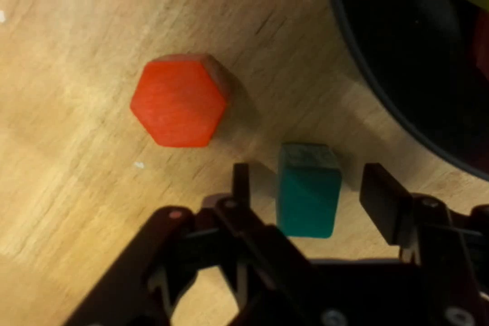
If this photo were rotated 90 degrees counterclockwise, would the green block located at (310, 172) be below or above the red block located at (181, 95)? above
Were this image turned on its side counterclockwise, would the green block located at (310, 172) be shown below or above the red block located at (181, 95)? above
